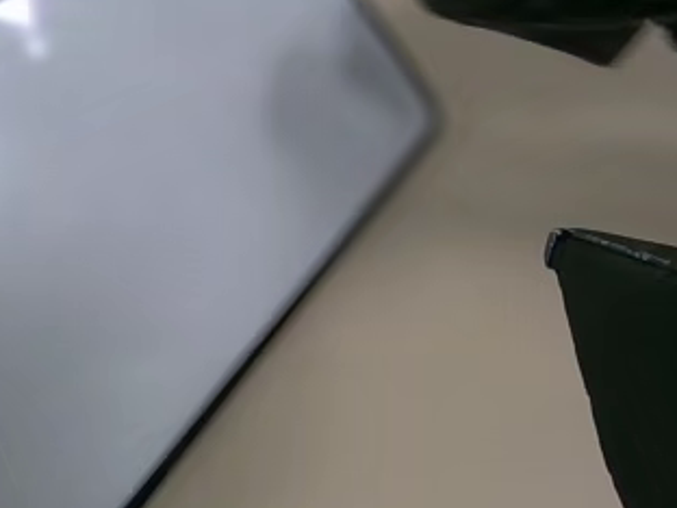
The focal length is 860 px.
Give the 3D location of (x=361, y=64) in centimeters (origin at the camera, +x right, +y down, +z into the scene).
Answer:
(0.7, -6.4, 29.0)

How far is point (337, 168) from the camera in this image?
0.269m

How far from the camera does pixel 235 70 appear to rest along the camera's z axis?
252 millimetres

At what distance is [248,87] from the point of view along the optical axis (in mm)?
255

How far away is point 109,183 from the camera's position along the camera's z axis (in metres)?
0.215

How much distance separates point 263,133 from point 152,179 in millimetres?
43

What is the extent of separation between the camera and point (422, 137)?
0.966 feet

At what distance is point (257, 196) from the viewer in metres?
0.246

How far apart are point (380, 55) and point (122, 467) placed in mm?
167

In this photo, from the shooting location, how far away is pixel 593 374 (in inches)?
4.00

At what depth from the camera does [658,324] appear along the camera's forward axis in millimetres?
88

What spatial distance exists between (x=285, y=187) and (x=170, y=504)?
0.322 feet

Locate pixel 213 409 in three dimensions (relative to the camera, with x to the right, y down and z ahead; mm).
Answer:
(-32, 39, 217)

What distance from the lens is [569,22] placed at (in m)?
0.226

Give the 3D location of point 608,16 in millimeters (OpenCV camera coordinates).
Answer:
(68, -61, 226)
